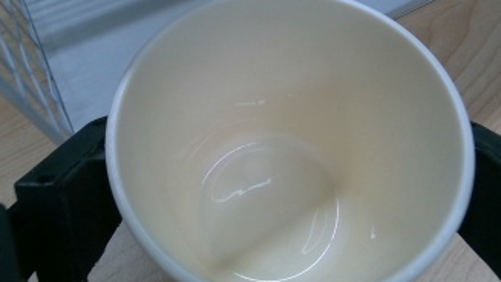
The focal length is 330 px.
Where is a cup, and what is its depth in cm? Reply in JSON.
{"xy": [290, 143], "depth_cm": 12.3}
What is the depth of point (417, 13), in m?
0.238
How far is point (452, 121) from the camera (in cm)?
7.4
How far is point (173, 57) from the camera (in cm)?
8.8
